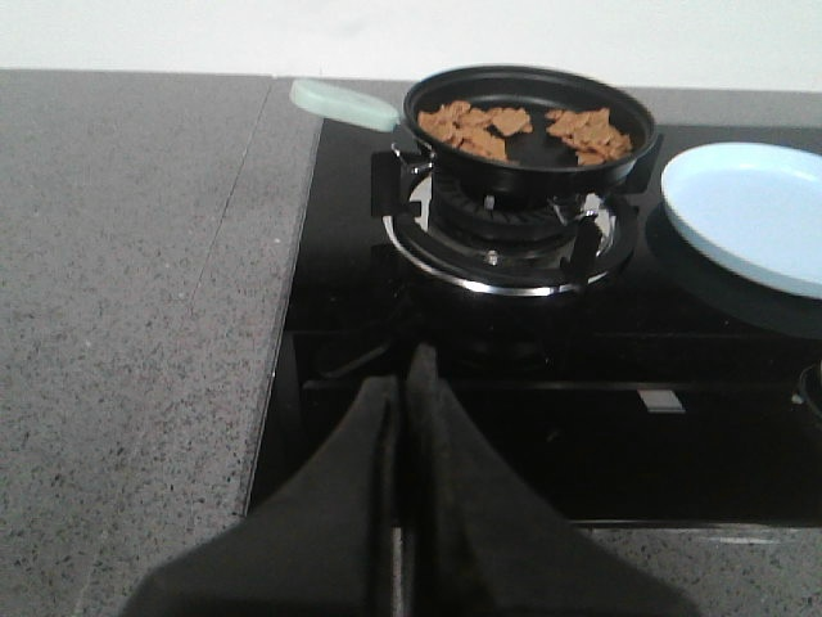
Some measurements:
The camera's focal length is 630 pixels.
Give an estimate of the overall length of the pale green handle.
a. 12 cm
b. 6 cm
c. 24 cm
-> b
How much distance separates the camera from the pale green handle?
a. 35 cm
b. 77 cm
-> a
How far is the black frying pan from me, looking through this camera?
a. 190 cm
b. 90 cm
c. 42 cm
-> c
